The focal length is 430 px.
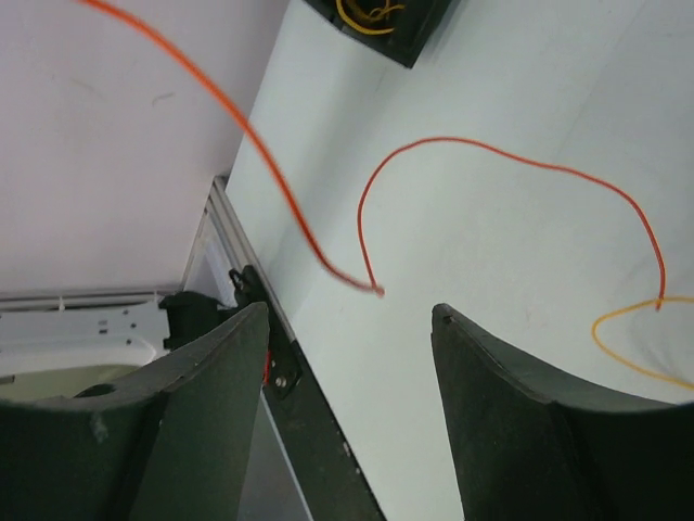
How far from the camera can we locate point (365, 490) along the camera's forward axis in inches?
16.98

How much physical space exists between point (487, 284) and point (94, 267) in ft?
2.38

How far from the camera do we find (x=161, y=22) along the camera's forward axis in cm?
55.0

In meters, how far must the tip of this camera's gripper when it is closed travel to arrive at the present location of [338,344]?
0.33

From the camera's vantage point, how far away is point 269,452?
0.59 meters

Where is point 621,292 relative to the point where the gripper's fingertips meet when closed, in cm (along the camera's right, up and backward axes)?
(16.4, -0.1, -10.3)

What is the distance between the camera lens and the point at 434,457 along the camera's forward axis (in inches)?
14.33

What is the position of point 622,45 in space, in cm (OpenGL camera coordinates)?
(16.3, 13.1, -25.3)

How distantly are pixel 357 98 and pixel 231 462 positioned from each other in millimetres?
409

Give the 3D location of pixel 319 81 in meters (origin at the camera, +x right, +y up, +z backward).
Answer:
(-0.039, 0.215, -0.502)

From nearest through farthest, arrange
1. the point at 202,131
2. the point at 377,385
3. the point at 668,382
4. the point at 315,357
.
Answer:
the point at 668,382
the point at 377,385
the point at 315,357
the point at 202,131

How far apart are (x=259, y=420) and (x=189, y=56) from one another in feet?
1.73

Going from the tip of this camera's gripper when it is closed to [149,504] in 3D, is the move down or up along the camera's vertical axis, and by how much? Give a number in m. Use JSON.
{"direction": "down", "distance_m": 0.023}

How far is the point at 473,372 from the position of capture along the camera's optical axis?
0.330ft

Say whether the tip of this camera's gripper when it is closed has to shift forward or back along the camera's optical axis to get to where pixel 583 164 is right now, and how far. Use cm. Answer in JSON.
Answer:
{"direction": "forward", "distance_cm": 12.0}

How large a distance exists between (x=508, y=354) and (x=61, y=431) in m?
0.08

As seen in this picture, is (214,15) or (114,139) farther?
(114,139)

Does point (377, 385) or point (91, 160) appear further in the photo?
point (91, 160)

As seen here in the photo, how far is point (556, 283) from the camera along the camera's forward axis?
28.3 cm

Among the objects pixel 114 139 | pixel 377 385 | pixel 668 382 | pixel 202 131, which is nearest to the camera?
pixel 668 382

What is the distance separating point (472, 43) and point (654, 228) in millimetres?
198

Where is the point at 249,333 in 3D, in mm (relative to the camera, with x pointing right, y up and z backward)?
(-30, -21, -126)

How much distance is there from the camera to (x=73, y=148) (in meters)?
0.61

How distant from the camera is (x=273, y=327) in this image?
567mm

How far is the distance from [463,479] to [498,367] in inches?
1.58

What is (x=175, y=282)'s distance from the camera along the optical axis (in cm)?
88.8

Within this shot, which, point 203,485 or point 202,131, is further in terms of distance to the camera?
point 202,131
